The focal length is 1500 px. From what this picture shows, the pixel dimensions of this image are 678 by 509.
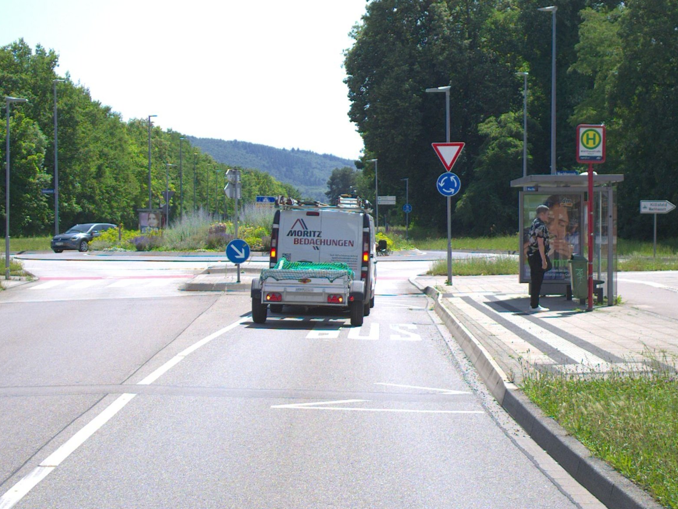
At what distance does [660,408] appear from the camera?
11563mm

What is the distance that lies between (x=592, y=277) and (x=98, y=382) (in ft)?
38.6

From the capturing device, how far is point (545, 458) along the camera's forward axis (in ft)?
34.2

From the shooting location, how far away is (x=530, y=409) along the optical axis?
1214 cm

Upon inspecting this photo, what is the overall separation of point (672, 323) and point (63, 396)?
476 inches

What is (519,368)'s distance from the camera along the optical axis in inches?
615

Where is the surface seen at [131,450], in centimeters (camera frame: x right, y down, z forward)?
(-143, 134, 1034)

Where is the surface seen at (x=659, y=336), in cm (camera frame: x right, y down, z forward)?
(424, 108, 1982)

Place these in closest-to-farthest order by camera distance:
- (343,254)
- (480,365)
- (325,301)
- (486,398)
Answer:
(486,398) → (480,365) → (325,301) → (343,254)

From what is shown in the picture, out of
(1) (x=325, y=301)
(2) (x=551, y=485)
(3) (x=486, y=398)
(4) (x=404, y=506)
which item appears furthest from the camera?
(1) (x=325, y=301)

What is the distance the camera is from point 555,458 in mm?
10461

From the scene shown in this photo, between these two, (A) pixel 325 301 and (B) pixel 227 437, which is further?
(A) pixel 325 301

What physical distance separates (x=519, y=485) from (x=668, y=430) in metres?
1.56

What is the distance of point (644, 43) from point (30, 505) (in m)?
71.0

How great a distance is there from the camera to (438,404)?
13808 millimetres

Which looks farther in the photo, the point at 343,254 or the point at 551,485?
the point at 343,254

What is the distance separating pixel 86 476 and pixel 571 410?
4043 millimetres

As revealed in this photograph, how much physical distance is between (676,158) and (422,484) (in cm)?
7321

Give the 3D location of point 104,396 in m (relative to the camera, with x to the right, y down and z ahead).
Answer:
(-2.14, 1.28, 13.66)

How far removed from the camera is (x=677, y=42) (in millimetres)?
76125

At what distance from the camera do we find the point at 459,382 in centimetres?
1569

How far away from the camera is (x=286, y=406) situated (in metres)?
13.2

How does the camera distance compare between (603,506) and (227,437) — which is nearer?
(603,506)
